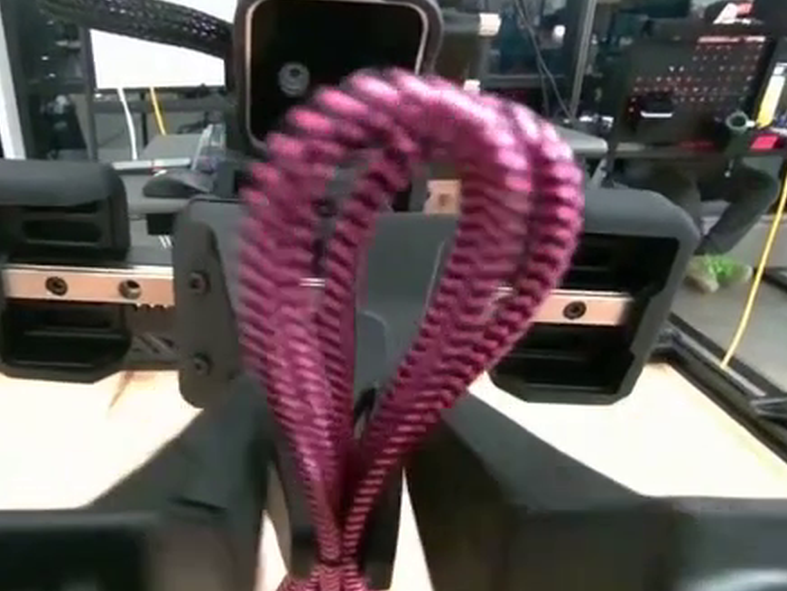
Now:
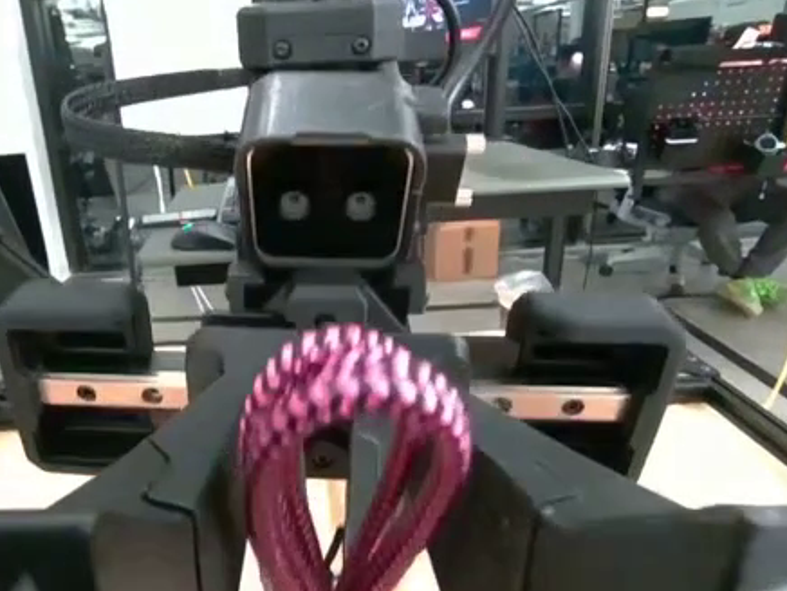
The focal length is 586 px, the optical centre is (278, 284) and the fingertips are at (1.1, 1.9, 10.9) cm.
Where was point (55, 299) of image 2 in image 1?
[19, 172]
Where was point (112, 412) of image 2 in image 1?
[85, 312]
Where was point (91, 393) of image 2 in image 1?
[61, 286]
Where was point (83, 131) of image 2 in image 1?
out of view
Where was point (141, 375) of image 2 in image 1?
[118, 268]
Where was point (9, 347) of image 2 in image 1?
out of view
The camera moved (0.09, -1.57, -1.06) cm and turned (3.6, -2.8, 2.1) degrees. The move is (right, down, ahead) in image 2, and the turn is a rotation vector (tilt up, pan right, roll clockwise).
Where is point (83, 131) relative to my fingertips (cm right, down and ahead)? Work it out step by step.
Match in image 1: out of view, so can't triangulate
Estimated depth ≈ 16.9 cm
Right of the camera = (x − centre x) × depth / focal length = (83 − 278) × 16.9 / 586 = -5.6 cm
Down from the camera = (y − centre y) × depth / focal length = (131 − 284) × 16.9 / 586 = -4.4 cm
Offset = (right, down, depth) − fingertips = (-5.6, -4.4, 16.9) − (1.1, 1.9, 10.9) = (-6.7, -6.3, 6.0) cm
Between the fingers? no
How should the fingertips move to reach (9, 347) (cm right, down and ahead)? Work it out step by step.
Match in image 1: out of view, so can't triangulate
Estimated depth ≈ 15.6 cm
Right of the camera = (x − centre x) × depth / focal length = (9 − 278) × 15.6 / 586 = -7.2 cm
Down from the camera = (y − centre y) × depth / focal length = (347 − 284) × 15.6 / 586 = 1.7 cm
Offset = (right, down, depth) − fingertips = (-7.2, 1.7, 15.6) − (1.1, 1.9, 10.9) = (-8.3, -0.2, 4.7) cm
Between the fingers? no
